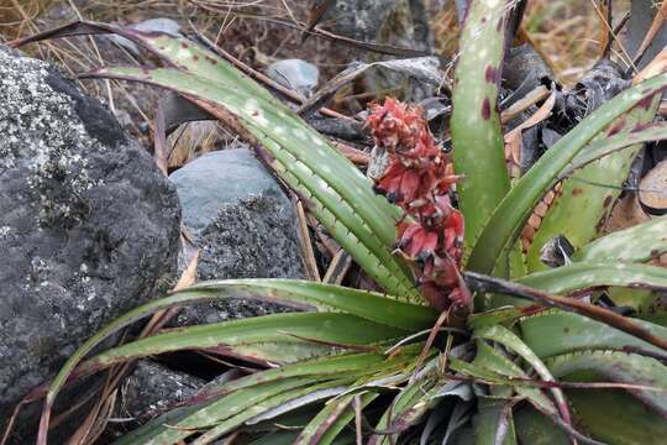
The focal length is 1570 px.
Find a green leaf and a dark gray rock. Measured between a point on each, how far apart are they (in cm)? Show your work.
Green leaf: at (255, 291), depth: about 164.4 cm
Dark gray rock: at (237, 228), depth: about 195.9 cm
Difference across the image: about 7.5 cm
Depth difference = 195.9 - 164.4 = 31.5 cm
Straight-line distance = sqrt(difference across the image^2 + depth difference^2) = sqrt(7.5^2 + 31.5^2) = 32.4 cm
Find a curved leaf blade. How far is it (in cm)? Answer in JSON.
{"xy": [304, 172], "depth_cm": 173.5}
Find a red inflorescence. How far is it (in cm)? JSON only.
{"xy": [423, 200], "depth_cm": 147.0}
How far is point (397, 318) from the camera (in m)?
1.674
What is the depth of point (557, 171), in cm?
162.5
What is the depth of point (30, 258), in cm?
158.6
